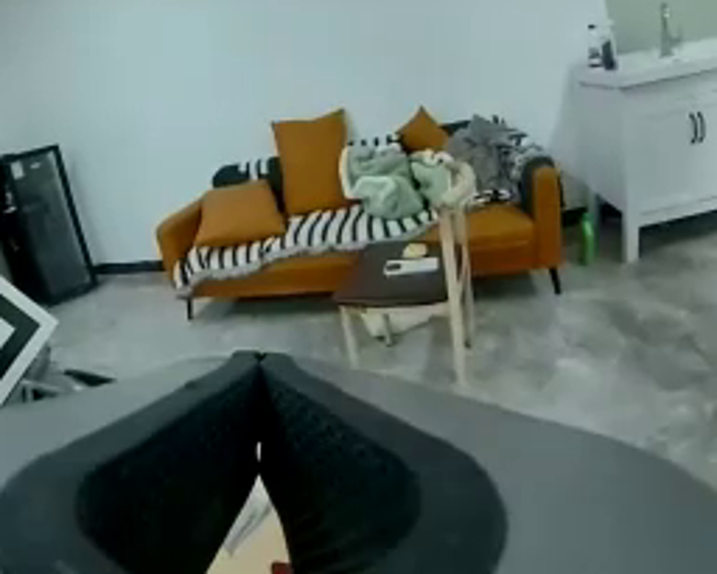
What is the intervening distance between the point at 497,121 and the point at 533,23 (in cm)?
51.0

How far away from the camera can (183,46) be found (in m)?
1.921

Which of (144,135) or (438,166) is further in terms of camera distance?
(144,135)

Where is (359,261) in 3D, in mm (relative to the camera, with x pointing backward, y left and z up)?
(-1403, -6, 80)

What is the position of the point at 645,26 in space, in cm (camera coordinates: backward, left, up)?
(-169.7, -149.2, 113.8)

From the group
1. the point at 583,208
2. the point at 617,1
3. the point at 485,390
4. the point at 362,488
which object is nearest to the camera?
the point at 362,488

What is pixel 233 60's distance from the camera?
194.3cm

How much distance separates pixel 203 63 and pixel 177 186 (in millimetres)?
770

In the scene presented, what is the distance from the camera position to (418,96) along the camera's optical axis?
77.17 inches

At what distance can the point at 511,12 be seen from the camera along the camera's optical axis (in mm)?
1727

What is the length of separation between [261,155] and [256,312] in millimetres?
848

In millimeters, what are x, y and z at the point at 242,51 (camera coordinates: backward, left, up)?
(-1917, 586, 1221)

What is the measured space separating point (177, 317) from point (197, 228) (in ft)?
1.634

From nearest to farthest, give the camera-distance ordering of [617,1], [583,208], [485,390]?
[485,390], [617,1], [583,208]

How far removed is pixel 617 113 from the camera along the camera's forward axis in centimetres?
154.0

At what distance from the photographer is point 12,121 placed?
2232 millimetres

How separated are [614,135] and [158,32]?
2376 millimetres

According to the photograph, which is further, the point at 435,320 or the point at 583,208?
the point at 583,208

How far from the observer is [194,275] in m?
1.813

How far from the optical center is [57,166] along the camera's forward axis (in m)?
2.208

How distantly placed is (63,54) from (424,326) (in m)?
2.661

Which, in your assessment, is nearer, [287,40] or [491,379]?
[491,379]

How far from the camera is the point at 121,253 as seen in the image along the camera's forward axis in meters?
2.617
